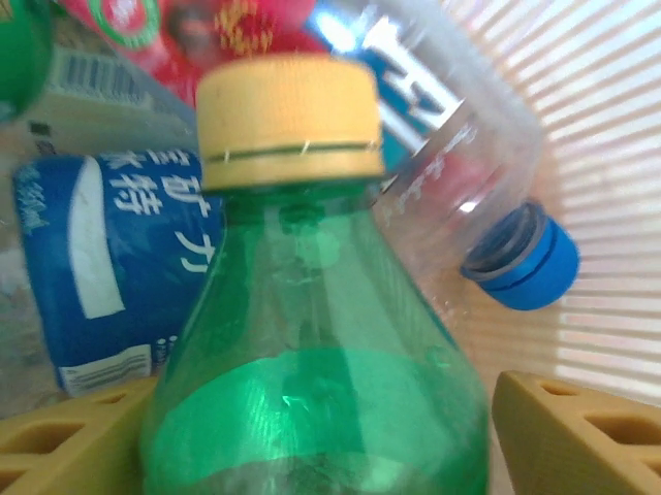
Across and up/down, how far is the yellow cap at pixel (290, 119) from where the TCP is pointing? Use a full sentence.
For a straight-on approach to the yellow cap at pixel (290, 119), shift the end effector 0.7 cm to the left and 6.2 cm up.
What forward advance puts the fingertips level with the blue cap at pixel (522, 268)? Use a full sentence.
Measured along the approach axis, the fingertips are short of the blue cap at pixel (522, 268) by 3.6 cm.
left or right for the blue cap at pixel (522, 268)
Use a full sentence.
To center on the blue cap at pixel (522, 268), the arm must translate right.
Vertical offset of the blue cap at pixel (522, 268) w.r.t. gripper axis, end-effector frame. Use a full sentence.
To bring the jaws onto the blue cap at pixel (522, 268) vertically in the wrist view, the gripper should travel 1.3 cm up.
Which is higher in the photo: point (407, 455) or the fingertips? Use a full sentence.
The fingertips are higher in the photo.
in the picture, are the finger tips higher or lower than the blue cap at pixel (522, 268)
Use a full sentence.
The finger tips are lower in the picture.
